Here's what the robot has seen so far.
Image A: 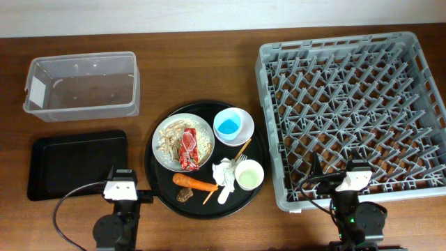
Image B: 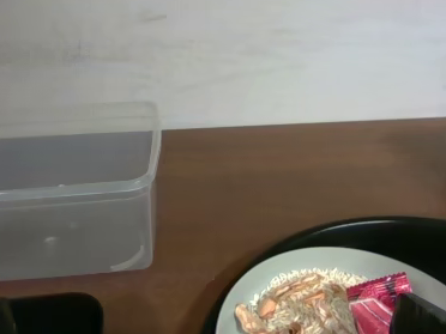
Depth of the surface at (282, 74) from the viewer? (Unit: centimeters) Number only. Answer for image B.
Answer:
60.1
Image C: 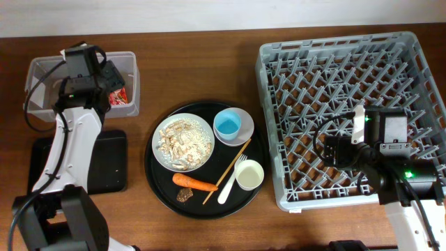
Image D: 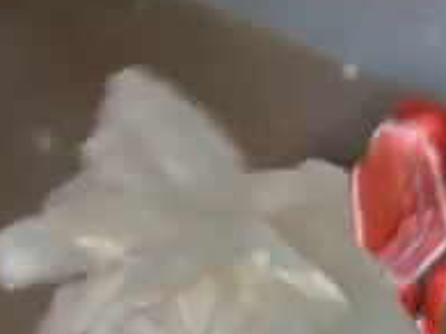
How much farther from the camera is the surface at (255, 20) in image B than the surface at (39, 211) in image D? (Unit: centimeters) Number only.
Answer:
25.4
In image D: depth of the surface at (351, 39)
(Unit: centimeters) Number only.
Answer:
29.5
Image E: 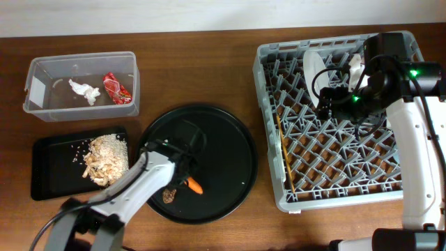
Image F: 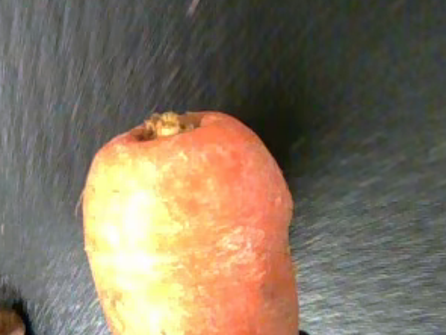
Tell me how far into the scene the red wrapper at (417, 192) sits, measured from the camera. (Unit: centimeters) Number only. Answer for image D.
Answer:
26.3
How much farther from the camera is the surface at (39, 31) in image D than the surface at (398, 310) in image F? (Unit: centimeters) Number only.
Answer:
21.8
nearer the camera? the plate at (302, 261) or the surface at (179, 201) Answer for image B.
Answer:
plate at (302, 261)
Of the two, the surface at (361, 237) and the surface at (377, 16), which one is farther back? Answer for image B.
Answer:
surface at (377, 16)
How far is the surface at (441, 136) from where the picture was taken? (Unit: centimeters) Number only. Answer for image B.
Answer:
58.8
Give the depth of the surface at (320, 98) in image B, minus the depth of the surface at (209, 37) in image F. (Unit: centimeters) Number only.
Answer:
52.8
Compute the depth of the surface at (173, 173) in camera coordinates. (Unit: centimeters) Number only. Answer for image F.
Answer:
6.8
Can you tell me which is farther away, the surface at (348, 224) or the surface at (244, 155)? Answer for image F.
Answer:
surface at (348, 224)
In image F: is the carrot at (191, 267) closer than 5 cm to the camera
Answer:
nope
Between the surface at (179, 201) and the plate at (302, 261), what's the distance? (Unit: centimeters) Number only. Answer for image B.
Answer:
16.9
